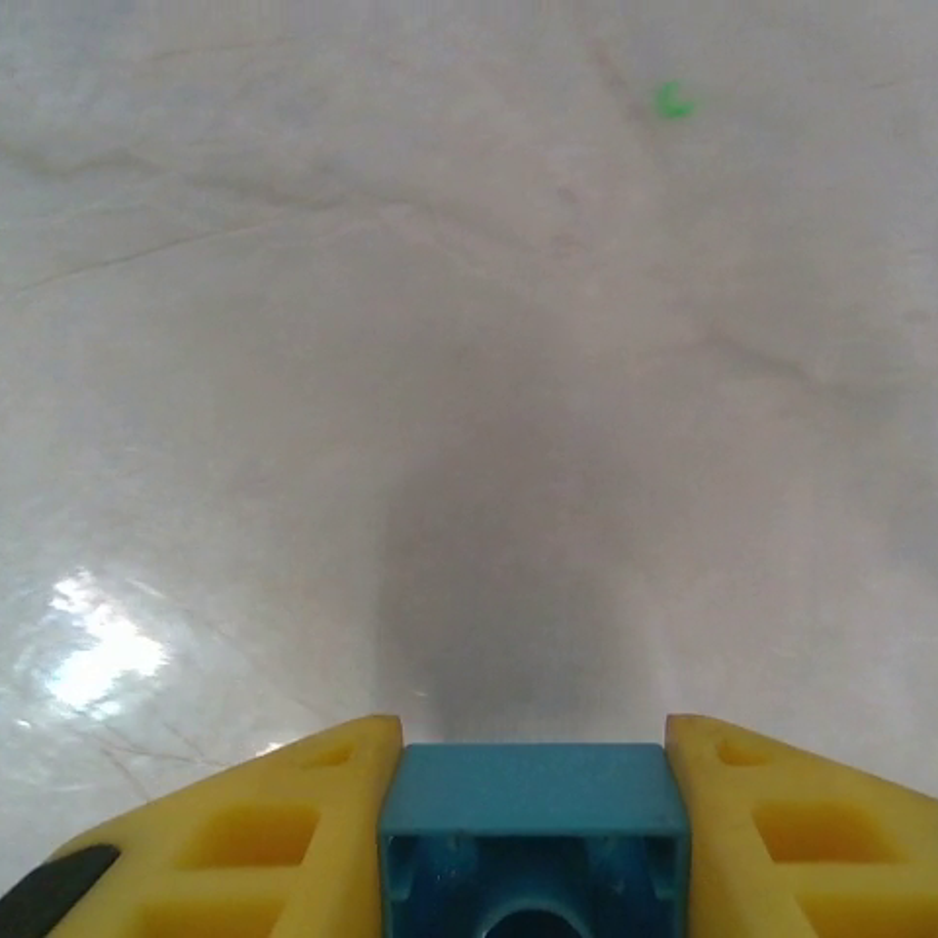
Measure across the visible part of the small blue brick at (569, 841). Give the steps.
Actual size ≈ 2.9 cm
Edges: (380, 841), (688, 841)
Size in the image = 688 − 380 = 308 px
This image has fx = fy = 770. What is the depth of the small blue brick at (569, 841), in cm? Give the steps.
Depth = focal length × actual size / size in the image = 770 × 2.9 / 308 = 7.2 cm
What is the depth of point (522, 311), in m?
0.11
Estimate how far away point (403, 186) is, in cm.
10.5
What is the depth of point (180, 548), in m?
0.11
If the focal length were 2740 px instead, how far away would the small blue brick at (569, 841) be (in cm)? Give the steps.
Depth = focal length × actual size / size in the image = 2740 × 2.9 / 308 = 25.8 cm
